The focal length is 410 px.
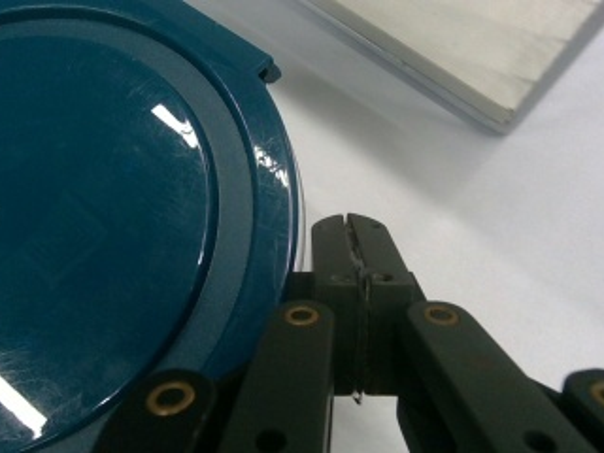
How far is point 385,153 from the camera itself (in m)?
0.18

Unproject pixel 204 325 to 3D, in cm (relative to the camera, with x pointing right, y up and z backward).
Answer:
(-1.9, -2.0, -8.3)

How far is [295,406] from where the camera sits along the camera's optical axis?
0.171 ft

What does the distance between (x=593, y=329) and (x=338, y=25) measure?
0.17 meters

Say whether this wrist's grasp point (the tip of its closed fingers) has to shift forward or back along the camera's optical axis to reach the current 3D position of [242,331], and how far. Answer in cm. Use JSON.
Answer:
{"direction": "back", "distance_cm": 3.0}

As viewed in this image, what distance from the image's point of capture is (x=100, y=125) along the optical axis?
0.09m

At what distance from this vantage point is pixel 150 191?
88 millimetres

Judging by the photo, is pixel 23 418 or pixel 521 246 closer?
pixel 23 418

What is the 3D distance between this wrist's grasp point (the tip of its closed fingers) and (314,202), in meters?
0.06

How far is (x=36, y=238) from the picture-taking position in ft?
0.28

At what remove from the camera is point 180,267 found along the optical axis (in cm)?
8.4

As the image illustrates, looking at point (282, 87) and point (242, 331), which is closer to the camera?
point (242, 331)

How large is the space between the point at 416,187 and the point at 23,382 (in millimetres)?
145

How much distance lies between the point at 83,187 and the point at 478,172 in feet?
0.49

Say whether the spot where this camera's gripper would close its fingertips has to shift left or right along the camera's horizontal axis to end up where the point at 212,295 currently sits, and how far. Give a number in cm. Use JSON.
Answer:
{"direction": "left", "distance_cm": 2.9}

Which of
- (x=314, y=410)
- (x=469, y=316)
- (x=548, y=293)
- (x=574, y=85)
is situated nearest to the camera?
(x=314, y=410)

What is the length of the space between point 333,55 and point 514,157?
0.09m

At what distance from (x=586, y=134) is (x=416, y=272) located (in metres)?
0.10

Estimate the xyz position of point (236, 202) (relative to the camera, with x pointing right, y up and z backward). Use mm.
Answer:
(-14, 5, -88)

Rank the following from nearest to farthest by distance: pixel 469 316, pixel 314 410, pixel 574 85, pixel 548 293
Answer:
pixel 314 410, pixel 469 316, pixel 548 293, pixel 574 85

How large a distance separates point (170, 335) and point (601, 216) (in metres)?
0.17

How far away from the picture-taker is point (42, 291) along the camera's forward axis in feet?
0.28

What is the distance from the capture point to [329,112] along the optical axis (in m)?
0.18

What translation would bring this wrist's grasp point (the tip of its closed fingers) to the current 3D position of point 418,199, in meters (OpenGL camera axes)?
(0.037, 0.018, -0.058)

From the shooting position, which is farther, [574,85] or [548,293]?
[574,85]

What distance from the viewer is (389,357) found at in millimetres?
78

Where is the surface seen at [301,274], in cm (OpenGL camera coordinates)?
(0.0, -1.0, -8.8)
